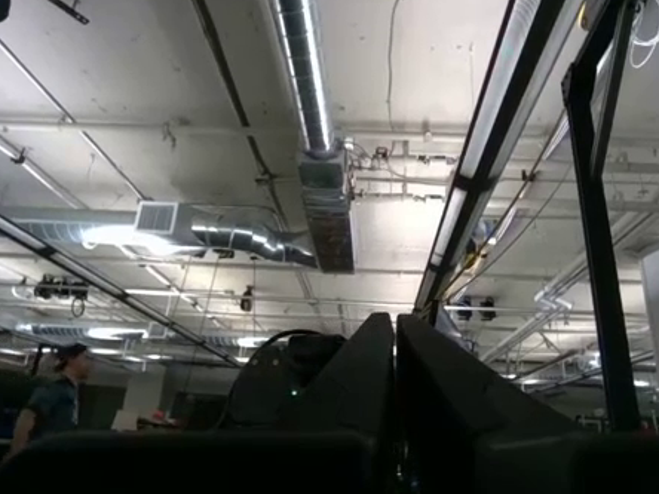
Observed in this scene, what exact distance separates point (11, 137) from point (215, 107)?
1435mm

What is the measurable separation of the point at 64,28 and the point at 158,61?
42.1cm

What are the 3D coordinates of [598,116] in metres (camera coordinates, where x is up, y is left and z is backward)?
(0.240, -0.496, -0.859)

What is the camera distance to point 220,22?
2209 mm

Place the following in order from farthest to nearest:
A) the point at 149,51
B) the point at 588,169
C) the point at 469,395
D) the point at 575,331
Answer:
the point at 575,331
the point at 149,51
the point at 588,169
the point at 469,395

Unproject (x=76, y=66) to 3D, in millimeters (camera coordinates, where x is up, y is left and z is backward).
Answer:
(928, 1296, -2514)

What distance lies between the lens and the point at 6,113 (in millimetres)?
2910

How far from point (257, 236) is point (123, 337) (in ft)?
8.42

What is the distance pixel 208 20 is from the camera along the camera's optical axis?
2.20 meters

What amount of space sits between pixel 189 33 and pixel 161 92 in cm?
48.3

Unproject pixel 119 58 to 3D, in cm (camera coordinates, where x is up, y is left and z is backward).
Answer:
(94.2, 104.8, -244.5)

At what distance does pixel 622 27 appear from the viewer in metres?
0.78

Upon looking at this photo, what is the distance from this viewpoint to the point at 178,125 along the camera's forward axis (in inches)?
113.07

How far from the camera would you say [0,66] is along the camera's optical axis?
2.56 meters

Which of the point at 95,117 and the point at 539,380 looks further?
the point at 539,380

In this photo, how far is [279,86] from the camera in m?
2.54

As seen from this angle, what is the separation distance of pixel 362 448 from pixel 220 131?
300.6 cm

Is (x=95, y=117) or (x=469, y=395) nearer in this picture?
(x=469, y=395)

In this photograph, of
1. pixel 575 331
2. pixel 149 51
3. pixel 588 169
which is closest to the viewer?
pixel 588 169

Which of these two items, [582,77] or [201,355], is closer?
[582,77]

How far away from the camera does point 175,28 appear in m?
2.25

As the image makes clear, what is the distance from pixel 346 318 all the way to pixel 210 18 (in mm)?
3609

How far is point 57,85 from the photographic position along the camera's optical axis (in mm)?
2668
